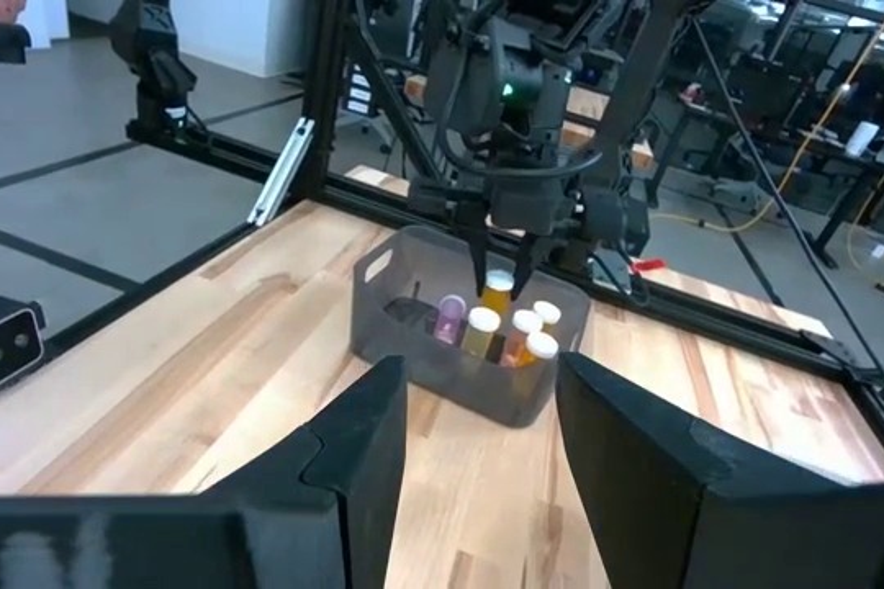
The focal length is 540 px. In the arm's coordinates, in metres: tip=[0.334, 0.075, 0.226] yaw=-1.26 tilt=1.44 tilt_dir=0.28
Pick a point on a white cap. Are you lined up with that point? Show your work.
White cap: at (541, 344)
Where the gripper would land if lowered straight down: below the image
Error right in the image ≈ 0.108 m
Error up in the image ≈ 0.274 m
Image right, in the arm's axes = (cos(yaw), sin(yaw)) = (cos(-1.26), sin(-1.26)) = (0.306, -0.952)
Image up, in the arm's axes = (-sin(yaw), cos(yaw)) = (0.952, 0.306)
Move = error right × image right + error up × image up = 0.108 × (0.306, -0.952) + 0.274 × (0.952, 0.306) = (0.294, -0.019) m
Goal = tip + move = (0.334, 0.075) + (0.294, -0.019) = (0.628, 0.056) m
Distance to move = √(0.294² + (-0.019)²) = 0.295 m
Lined up (within 0.02 m)? 0.295 ≥ 0.02, so no
